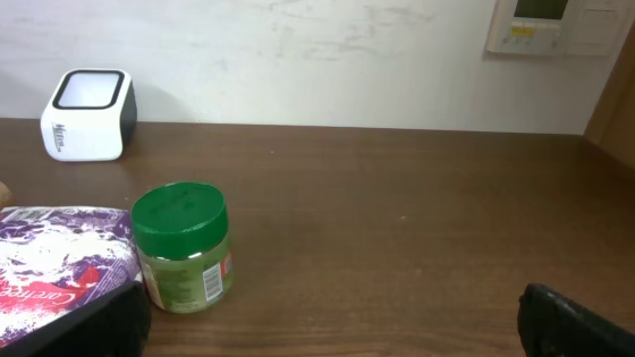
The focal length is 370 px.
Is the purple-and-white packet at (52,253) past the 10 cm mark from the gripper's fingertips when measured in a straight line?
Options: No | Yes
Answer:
Yes
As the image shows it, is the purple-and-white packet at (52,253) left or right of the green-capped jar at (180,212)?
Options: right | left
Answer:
left
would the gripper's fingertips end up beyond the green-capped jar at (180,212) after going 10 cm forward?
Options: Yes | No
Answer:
No
